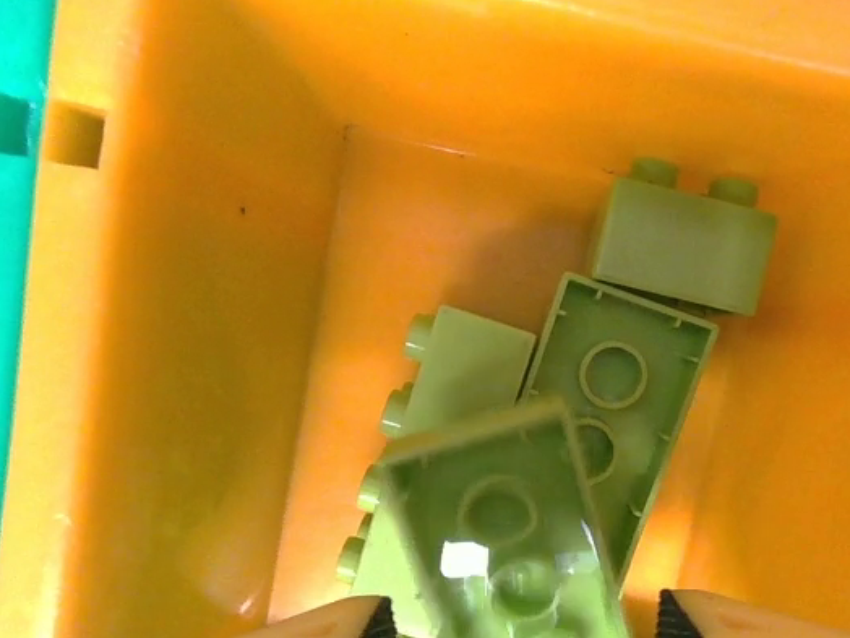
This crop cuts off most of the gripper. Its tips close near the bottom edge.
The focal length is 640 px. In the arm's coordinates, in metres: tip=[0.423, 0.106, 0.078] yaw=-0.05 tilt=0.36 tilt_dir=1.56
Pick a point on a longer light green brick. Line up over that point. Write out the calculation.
Longer light green brick: at (508, 544)
Spot straight below the gripper: (528, 582)
Gap right in the image ≈ -0.003 m
Gap up in the image ≈ 0.007 m
Image right, in the arm's axes = (cos(yaw), sin(yaw)) = (cos(-0.05), sin(-0.05)) = (0.999, -0.050)
Image up, in the arm's axes = (-sin(yaw), cos(yaw)) = (0.050, 0.999)
Move = gap right * image right + gap up * image up = -0.003 * (0.999, -0.050) + 0.007 * (0.050, 0.999) = (-0.003, 0.007) m
Goal = tip + move = (0.423, 0.106) + (-0.003, 0.007) = (0.420, 0.113) m
Distance to move = sqrt((-0.003)^2 + 0.007^2) = 0.008 m
Lined up before the move (within 0.02 m)? 0.008 < 0.02, so yes
